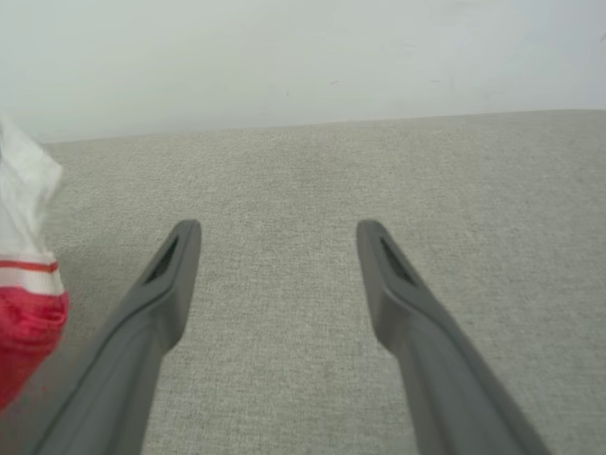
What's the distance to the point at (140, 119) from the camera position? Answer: Close to 24.8 in.
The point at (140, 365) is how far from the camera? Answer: Depth: 2.8 in.
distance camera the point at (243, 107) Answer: Depth: 23.9 in.
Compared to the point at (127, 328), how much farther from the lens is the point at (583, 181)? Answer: by 9.2 in
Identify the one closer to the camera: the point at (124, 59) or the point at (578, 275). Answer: Closer: the point at (578, 275)
